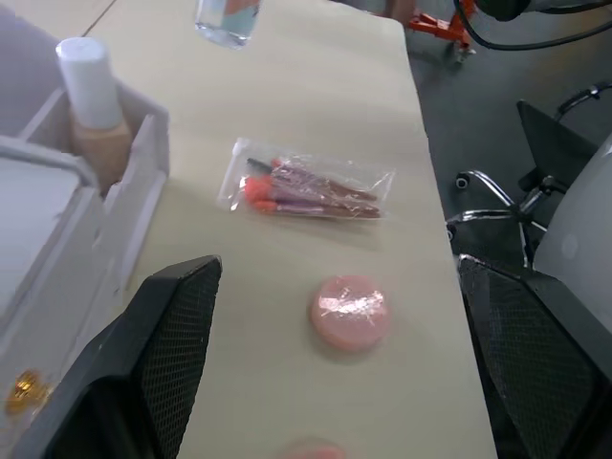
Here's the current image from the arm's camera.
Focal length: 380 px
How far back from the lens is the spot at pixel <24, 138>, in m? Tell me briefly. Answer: The distance from the camera to the spot at pixel <24, 138> is 0.181 meters.
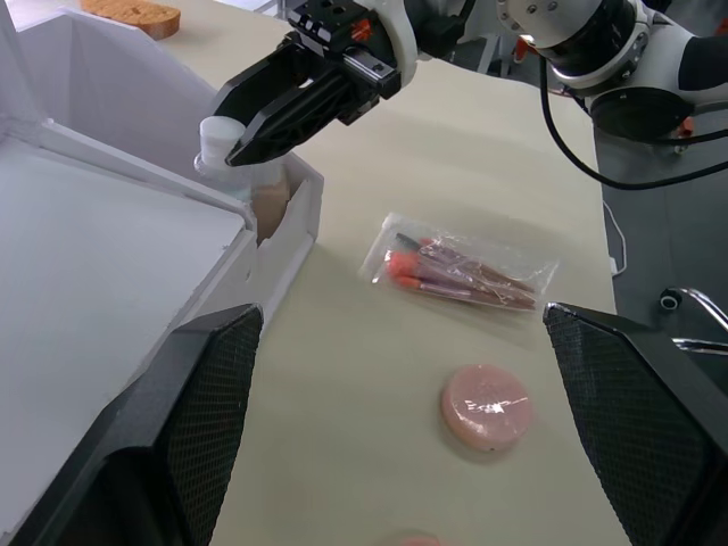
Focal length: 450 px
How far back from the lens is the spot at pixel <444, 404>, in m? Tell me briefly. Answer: The distance from the camera to the spot at pixel <444, 404> is 0.282 meters.
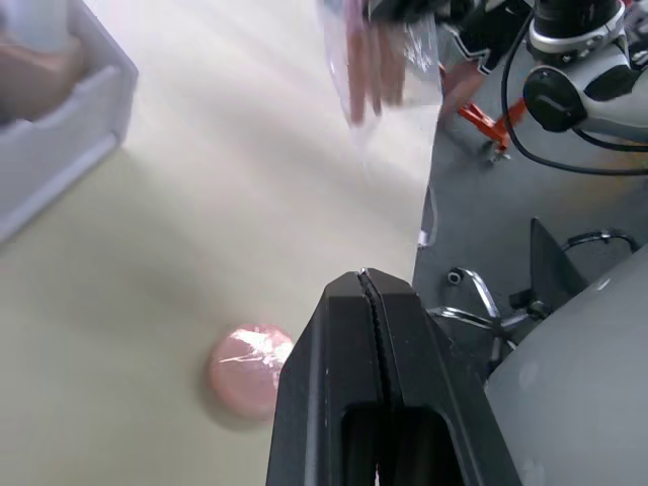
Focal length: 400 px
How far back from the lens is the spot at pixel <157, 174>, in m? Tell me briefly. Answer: The distance from the camera to the spot at pixel <157, 174> is 0.281 meters.
